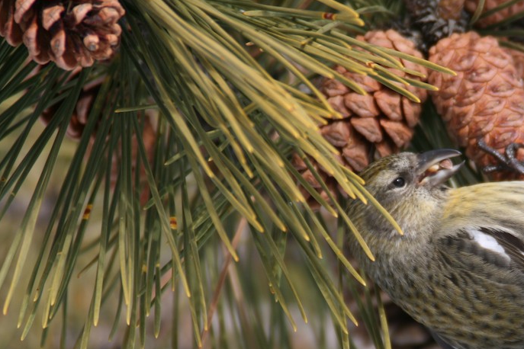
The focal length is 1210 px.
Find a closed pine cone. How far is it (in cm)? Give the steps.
Location: (370, 111)
Edges: (313, 206), (412, 42)
Span in pixels = sqrt((412 - 313)^2 + (206 - 42)^2) = 192 px
Real span ≈ 5.7 cm
Depth = focal length * real span / span in pixels = 1210 * 5.7 / 192 = 35.9 cm
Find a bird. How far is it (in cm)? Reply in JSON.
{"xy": [521, 284], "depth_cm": 40.1}
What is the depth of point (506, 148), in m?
0.37
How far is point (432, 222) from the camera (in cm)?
43.3
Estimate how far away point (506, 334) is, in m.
0.39
